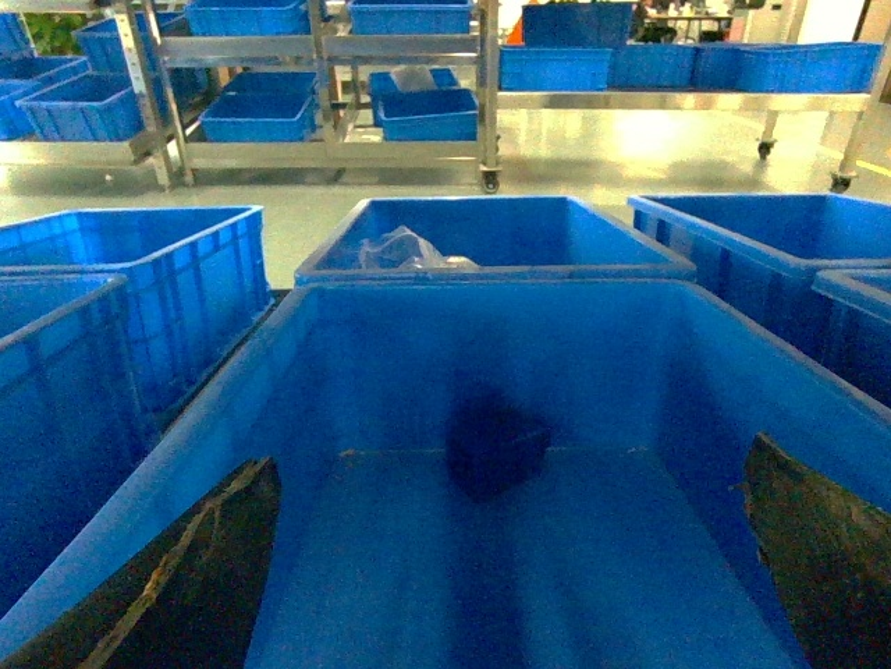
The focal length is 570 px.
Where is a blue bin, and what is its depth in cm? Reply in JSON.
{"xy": [604, 250], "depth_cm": 70.2}
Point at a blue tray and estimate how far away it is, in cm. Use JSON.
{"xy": [655, 386], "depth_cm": 47.2}
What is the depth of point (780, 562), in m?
0.090
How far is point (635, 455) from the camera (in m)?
0.487
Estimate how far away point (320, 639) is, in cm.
33.5
